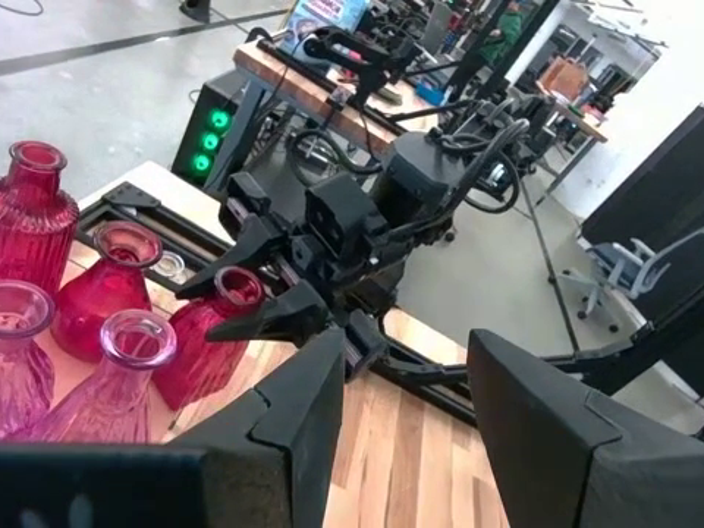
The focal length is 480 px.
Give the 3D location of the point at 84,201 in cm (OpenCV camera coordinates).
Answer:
(-36.8, -8.6, 66.4)

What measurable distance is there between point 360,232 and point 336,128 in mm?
1379

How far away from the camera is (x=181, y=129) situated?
270.0 cm

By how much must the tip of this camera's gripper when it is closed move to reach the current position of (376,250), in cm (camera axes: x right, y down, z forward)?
(0.4, -3.0, 24.3)

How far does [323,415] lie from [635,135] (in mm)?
6270

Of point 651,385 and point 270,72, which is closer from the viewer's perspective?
point 270,72

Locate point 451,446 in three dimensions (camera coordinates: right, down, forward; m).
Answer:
(0.148, 0.273, 0.700)

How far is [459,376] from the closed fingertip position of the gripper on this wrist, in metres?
0.645

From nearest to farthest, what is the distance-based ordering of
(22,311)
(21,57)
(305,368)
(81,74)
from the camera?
(305,368) < (22,311) < (21,57) < (81,74)

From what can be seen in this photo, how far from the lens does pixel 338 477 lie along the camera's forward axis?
0.566m

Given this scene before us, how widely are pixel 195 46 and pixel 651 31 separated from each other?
4.844m

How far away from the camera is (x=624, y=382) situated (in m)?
0.660

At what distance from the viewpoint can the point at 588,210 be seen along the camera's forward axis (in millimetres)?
5547

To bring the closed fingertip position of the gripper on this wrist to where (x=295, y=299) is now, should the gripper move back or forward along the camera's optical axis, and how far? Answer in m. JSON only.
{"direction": "forward", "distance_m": 0.229}

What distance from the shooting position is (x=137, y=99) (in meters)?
2.692

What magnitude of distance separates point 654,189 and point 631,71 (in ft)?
5.801

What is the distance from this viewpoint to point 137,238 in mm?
338

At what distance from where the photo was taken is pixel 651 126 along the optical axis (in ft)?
16.903

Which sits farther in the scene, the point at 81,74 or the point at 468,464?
the point at 81,74

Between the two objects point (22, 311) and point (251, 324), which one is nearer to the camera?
point (22, 311)

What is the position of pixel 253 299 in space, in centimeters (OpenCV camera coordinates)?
(-7.0, 2.6, 33.9)

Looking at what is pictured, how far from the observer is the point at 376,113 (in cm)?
173.8

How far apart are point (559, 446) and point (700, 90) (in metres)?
6.351

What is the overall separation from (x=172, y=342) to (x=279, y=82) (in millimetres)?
1515

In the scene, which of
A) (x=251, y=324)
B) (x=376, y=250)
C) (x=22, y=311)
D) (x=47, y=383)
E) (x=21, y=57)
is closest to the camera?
(x=22, y=311)

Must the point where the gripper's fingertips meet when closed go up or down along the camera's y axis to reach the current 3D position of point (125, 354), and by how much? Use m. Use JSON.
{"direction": "down", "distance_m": 0.021}

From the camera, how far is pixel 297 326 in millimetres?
353
